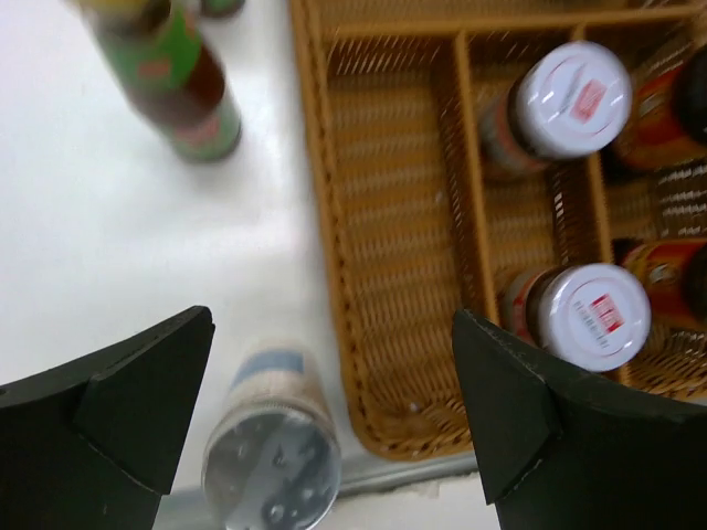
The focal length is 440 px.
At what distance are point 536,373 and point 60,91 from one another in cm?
34.7

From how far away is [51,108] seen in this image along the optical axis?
296 millimetres

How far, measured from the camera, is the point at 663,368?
0.33 m

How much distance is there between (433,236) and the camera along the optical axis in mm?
331

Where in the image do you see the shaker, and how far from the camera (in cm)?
[271,457], 17.4 cm

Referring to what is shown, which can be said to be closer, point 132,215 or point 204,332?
point 204,332

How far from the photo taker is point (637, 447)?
53 mm

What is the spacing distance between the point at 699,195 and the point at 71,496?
0.41 metres

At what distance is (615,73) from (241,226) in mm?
254

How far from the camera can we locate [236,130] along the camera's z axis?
0.962ft

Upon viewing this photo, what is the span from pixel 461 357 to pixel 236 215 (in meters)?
0.22

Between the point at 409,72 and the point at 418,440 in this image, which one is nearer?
the point at 418,440

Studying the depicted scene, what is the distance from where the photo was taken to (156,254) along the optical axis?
0.31 m

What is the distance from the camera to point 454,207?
320 millimetres

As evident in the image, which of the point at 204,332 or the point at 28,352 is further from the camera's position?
the point at 28,352

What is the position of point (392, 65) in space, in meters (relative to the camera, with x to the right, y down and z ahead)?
(0.034, -0.147, 0.311)

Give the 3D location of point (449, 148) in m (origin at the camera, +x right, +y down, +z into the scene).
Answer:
(0.075, -0.087, 0.314)

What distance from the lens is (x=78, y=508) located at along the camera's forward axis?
80 mm
